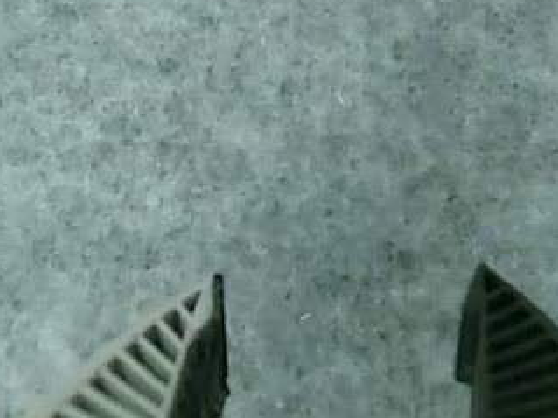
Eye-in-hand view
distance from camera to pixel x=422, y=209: 19.1 cm
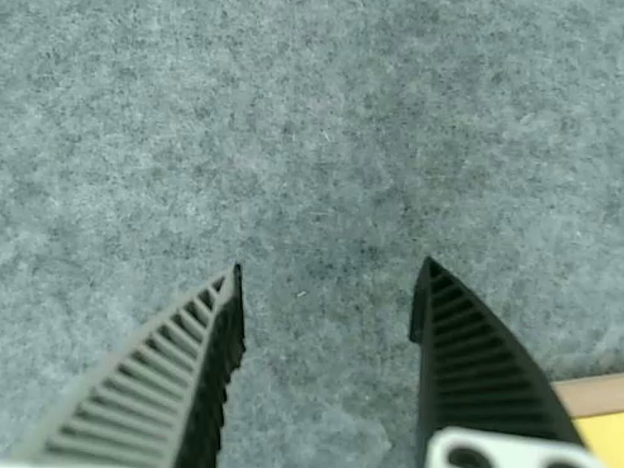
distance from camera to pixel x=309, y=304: 18.3 cm
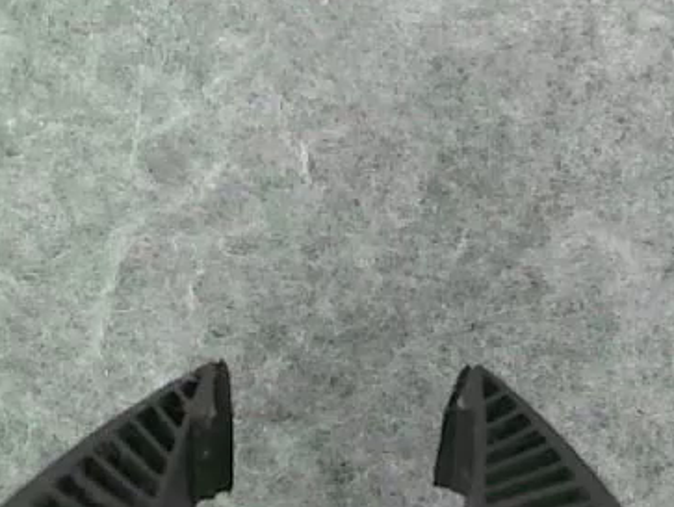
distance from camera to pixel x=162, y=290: 18.5 cm
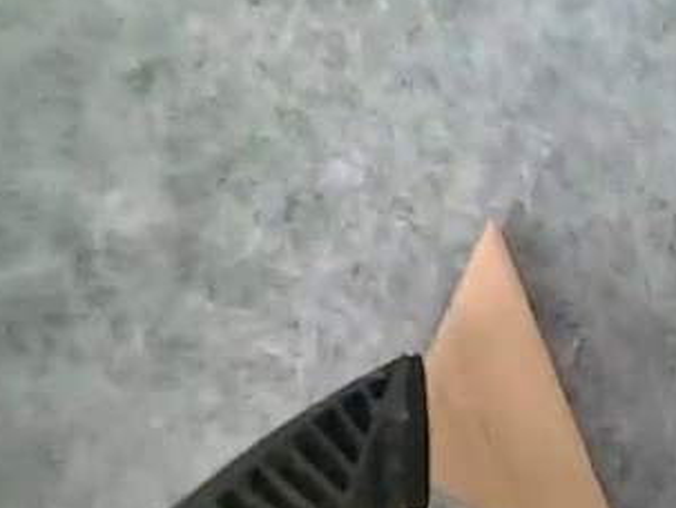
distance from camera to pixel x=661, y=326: 13.3 cm
